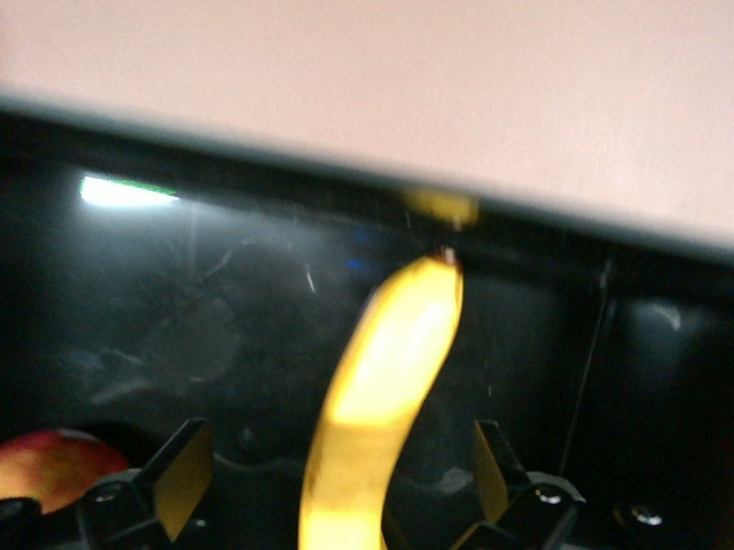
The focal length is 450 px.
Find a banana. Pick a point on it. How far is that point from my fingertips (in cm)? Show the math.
Where the fingertips would meet: at (342, 447), depth ≈ 16.4 cm
Banana: at (396, 352), depth ≈ 16.7 cm
Ahead = object depth - fingertip depth = 16.7 - 16.4 = 0.3 cm
Right of the fingertips ≈ 2.0 cm
Down from the fingertips ≈ -3.5 cm
Straight-line distance = √(ahead² + right² + down²) = √(0.3² + 2.0² + (-3.5)²) = 4.0 cm
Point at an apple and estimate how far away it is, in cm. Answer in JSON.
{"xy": [49, 466], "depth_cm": 16.9}
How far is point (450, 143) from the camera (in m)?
0.202
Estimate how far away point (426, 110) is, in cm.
20.1
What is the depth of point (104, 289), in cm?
20.7
